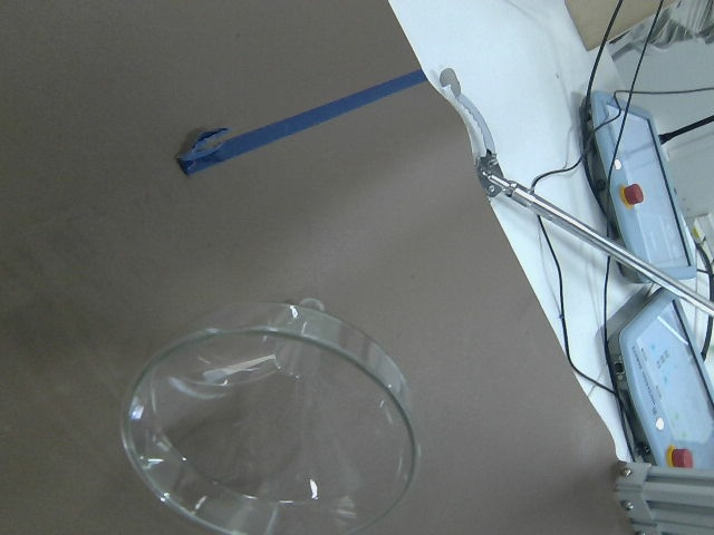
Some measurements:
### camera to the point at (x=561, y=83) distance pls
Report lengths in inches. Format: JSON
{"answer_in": 30.6}

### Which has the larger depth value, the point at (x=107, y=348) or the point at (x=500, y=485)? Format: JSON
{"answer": "point at (x=500, y=485)"}

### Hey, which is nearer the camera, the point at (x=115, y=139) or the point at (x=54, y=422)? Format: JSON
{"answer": "point at (x=54, y=422)"}

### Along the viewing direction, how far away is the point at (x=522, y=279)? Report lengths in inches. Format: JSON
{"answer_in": 16.5}

